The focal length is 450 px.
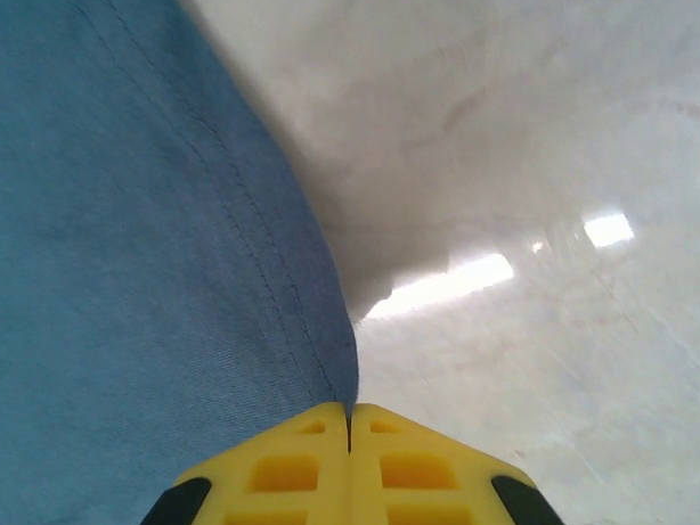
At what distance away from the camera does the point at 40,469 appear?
0.555 ft

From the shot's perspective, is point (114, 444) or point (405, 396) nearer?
point (405, 396)

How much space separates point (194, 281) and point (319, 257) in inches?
1.48

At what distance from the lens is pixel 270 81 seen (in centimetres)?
9.8

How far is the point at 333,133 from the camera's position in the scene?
0.334ft

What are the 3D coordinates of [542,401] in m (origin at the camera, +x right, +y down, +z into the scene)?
(0.056, 0.040, 0.131)

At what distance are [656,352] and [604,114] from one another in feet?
0.217

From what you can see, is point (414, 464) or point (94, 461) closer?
point (414, 464)

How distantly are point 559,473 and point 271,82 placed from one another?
0.143 m

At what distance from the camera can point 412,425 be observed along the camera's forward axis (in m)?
0.079

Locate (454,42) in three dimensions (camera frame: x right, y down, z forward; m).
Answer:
(0.021, -0.045, 0.090)

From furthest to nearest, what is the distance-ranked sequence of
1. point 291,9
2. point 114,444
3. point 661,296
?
point 114,444 → point 661,296 → point 291,9

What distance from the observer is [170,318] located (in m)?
0.132

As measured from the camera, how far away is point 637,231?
0.342ft

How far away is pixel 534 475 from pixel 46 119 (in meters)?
0.175

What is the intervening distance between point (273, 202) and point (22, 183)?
70 millimetres

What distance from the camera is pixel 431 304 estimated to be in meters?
0.120

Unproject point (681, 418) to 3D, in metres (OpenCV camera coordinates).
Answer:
(0.094, 0.044, 0.128)

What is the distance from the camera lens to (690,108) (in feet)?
0.299

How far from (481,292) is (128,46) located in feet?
0.337

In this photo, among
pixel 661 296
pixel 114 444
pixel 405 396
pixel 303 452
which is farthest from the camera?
pixel 114 444

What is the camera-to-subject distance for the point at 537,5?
0.281 feet

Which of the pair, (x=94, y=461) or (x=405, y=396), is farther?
(x=94, y=461)
